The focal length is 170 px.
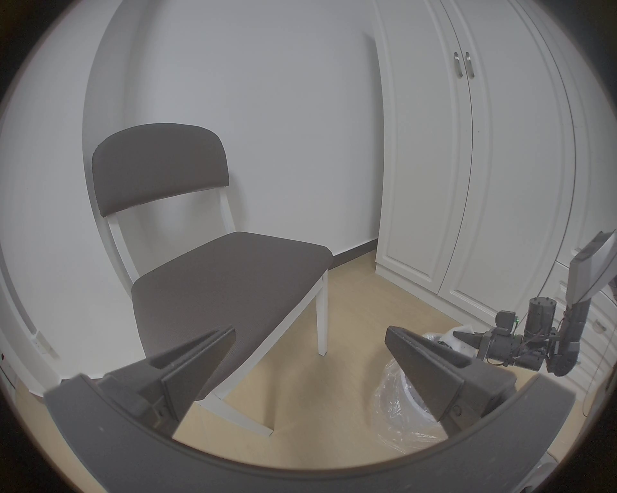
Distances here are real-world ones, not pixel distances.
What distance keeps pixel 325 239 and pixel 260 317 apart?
778 mm

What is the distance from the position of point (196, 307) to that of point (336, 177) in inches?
33.50

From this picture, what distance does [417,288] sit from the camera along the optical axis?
75.2 cm

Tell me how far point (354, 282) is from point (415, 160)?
699 mm

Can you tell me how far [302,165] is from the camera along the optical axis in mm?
727

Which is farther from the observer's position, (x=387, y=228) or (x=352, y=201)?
(x=352, y=201)

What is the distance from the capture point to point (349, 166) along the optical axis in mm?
863

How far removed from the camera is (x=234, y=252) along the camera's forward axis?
0.386 m

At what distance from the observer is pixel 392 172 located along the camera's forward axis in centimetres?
69.1

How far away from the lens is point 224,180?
0.477 metres

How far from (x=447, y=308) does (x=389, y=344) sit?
0.846m

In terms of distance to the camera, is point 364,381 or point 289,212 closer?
point 364,381

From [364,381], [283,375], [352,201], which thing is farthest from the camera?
[352,201]

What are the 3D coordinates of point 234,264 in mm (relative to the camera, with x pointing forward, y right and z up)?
(332, -155, -37)

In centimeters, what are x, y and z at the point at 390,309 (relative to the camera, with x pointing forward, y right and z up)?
(72.3, 39.9, -29.9)

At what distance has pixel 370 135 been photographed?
0.862m

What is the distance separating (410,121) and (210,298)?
896mm

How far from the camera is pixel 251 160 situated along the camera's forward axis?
1.983 feet

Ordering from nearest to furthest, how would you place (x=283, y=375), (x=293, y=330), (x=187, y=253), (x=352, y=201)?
1. (x=187, y=253)
2. (x=283, y=375)
3. (x=293, y=330)
4. (x=352, y=201)

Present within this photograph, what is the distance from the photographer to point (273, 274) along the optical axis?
0.970 feet

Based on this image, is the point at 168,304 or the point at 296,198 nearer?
the point at 168,304

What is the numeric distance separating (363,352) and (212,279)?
1.895 feet

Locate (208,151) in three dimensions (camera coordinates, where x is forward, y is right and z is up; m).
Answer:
(0.408, -0.299, 0.289)
